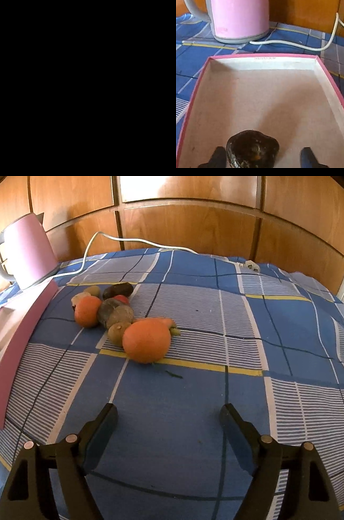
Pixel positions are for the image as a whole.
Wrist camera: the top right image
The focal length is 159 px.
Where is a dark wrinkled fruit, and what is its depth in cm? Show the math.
Location: (252, 154)
Opposite edges: (226, 145), (274, 162)
Apparent size = sqrt((274 - 226)^2 + (162 - 145)^2) = 51 px
True size: about 4.7 cm
Depth = focal length * true size / apparent size = 159 * 4.7 / 51 = 14.7 cm
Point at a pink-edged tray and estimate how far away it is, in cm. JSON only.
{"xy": [336, 88], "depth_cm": 19.8}
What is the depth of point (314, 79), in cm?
24.6
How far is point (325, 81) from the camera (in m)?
0.224
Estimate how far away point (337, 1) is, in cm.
34.1
